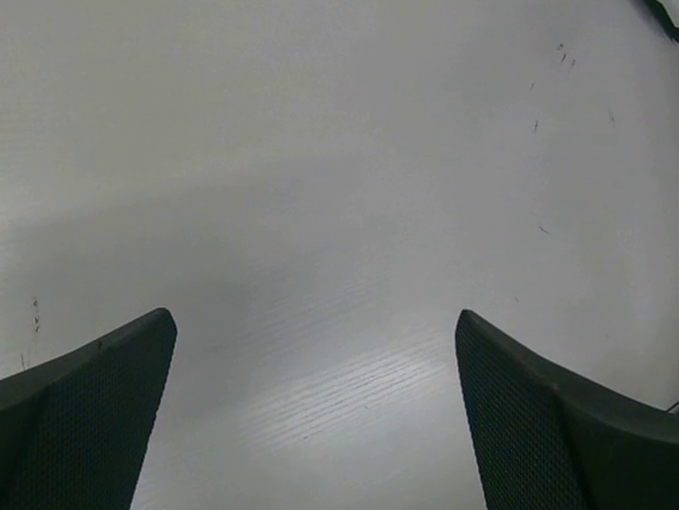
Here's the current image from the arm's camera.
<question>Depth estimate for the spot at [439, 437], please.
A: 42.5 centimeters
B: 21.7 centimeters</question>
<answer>A</answer>
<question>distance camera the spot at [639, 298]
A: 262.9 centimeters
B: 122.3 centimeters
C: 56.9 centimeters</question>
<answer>C</answer>
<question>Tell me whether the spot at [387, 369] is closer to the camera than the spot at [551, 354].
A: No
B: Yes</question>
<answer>B</answer>
